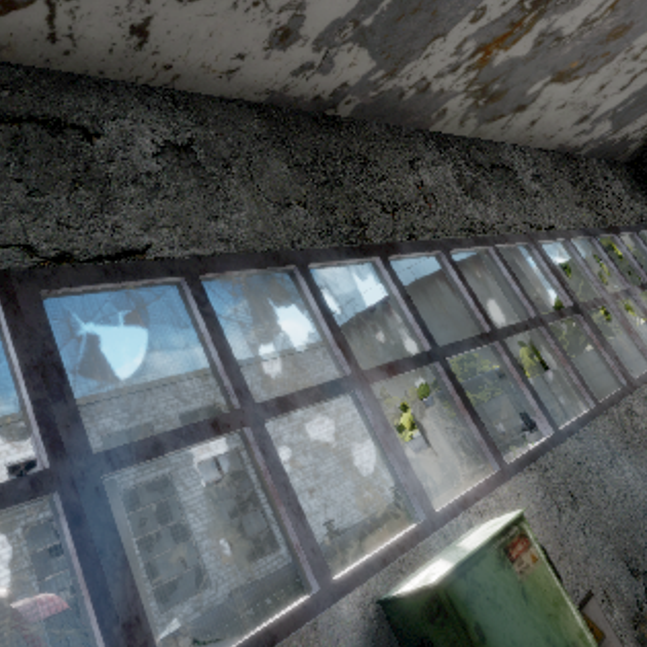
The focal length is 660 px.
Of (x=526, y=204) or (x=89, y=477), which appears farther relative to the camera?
(x=526, y=204)

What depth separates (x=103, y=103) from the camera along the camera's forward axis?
16.5 ft

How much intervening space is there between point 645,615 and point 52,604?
7202 mm

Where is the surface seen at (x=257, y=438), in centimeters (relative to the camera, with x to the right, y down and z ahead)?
(-47, 74, 458)

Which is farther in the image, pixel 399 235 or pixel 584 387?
pixel 584 387

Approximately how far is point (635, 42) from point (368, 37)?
571cm

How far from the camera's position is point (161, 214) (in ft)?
16.0

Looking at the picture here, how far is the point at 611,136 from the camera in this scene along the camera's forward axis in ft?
47.0

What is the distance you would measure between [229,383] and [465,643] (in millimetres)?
2066

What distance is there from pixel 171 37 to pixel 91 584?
4076mm

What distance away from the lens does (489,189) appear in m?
9.81

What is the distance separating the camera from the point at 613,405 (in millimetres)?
8767

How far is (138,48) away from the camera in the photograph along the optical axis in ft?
16.6

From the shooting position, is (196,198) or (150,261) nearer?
(150,261)

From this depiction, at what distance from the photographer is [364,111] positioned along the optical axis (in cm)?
801

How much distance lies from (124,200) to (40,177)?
649mm

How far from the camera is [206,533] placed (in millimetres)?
31740

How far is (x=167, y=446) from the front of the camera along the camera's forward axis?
406cm

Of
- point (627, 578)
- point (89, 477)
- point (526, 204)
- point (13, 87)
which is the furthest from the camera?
point (526, 204)

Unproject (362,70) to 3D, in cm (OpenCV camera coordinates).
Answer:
(43, -285, 709)

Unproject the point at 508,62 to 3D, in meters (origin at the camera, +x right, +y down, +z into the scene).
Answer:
(2.44, -3.52, 8.66)

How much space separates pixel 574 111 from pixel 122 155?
370 inches

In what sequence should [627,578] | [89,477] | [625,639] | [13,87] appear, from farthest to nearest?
[627,578]
[625,639]
[13,87]
[89,477]
